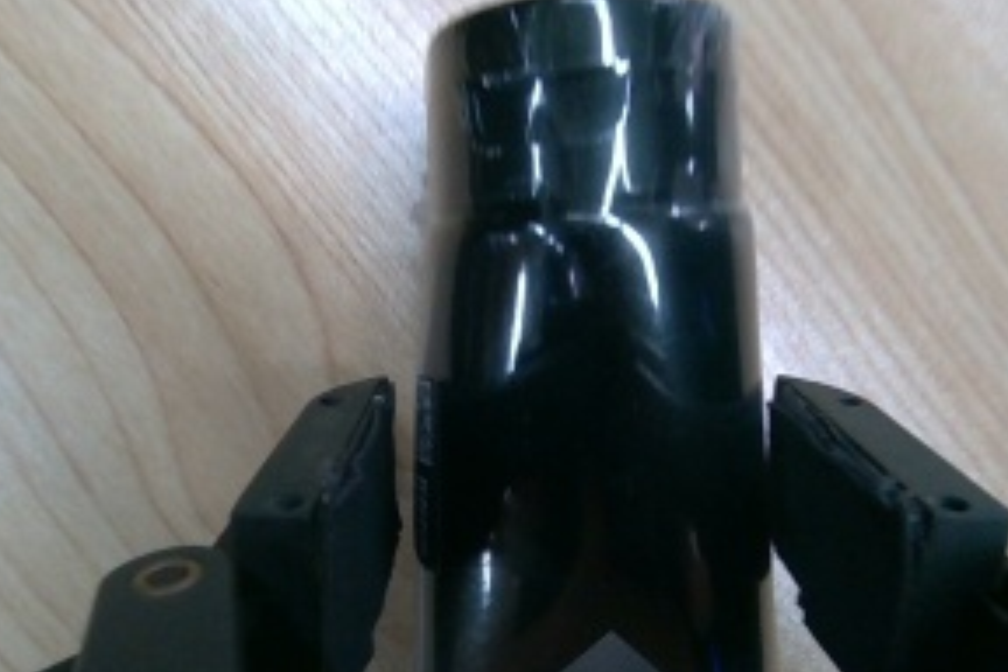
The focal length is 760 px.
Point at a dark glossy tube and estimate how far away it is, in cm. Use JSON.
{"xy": [586, 442], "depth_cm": 7.3}
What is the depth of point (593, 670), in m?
0.08
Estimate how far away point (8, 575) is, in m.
0.11
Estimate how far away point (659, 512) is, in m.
0.07
